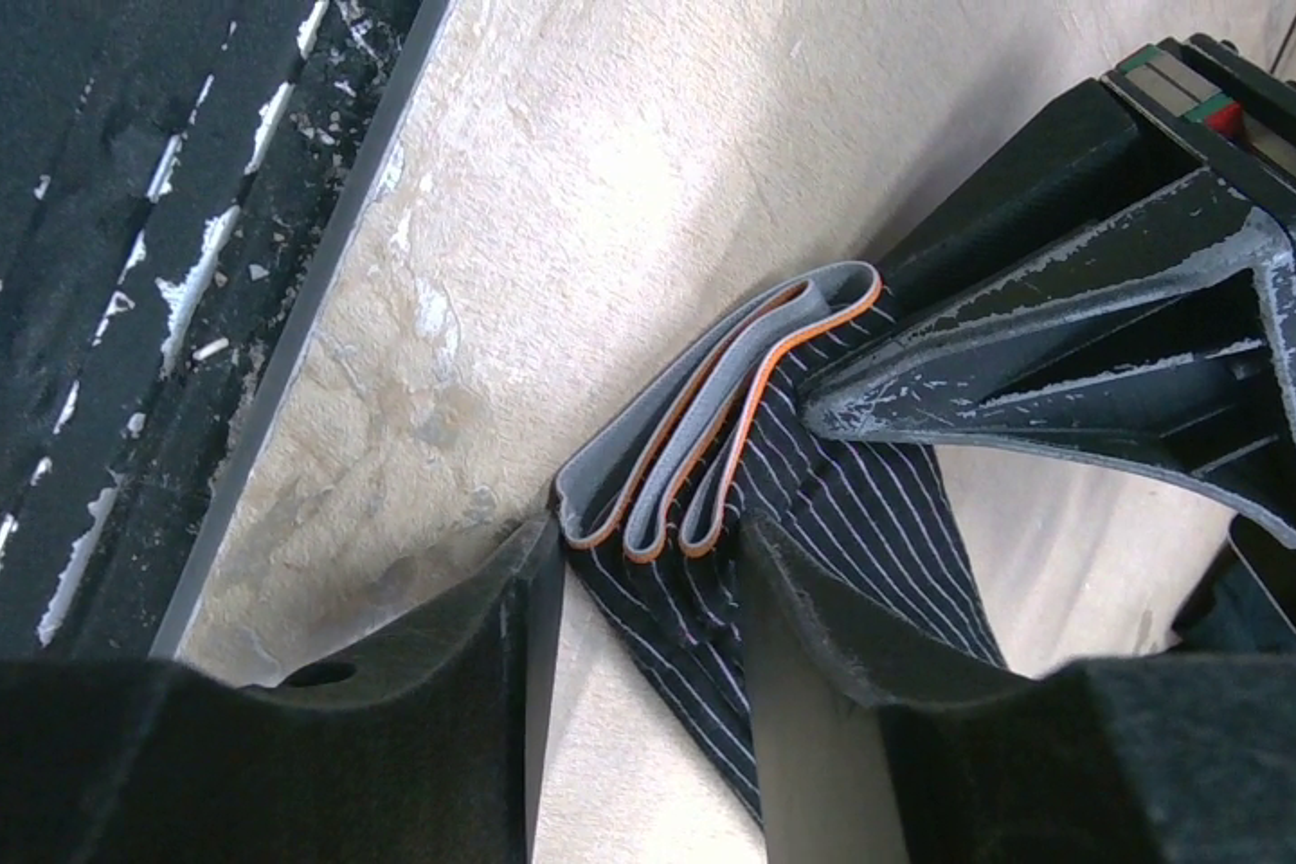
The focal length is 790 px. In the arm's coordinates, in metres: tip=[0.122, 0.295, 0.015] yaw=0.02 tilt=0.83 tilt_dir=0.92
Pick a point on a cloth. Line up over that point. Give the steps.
Cloth: at (661, 485)
Spot straight below the gripper: (648, 524)
Error right in the image ≈ 0.004 m
Error up in the image ≈ 0.006 m
Image right, in the arm's axes = (cos(yaw), sin(yaw)) = (cos(0.02), sin(0.02)) = (1.000, 0.020)
Image up, in the arm's axes = (-sin(yaw), cos(yaw)) = (-0.020, 1.000)
Move = error right · image right + error up · image up = 0.004 · (1.000, 0.020) + 0.006 · (-0.020, 1.000) = (0.004, 0.006) m
Target = tip + move = (0.122, 0.295) + (0.004, 0.006) = (0.126, 0.301) m
Distance to move = √(0.004² + 0.006²) = 0.007 m
Lined up before the move (within 0.02 m)? 0.007 < 0.02, so yes
